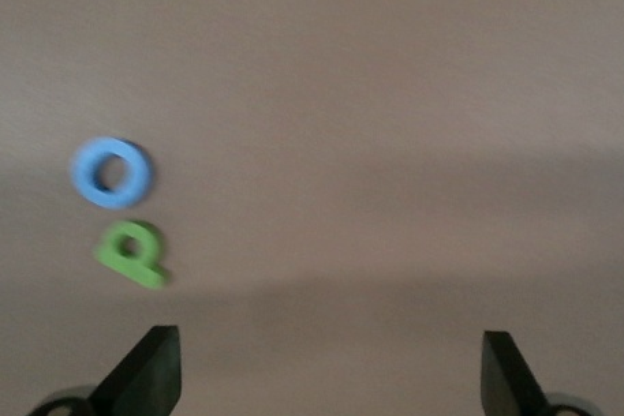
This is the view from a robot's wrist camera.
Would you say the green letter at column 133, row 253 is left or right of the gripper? Left
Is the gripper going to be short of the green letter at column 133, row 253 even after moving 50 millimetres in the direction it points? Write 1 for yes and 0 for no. 1
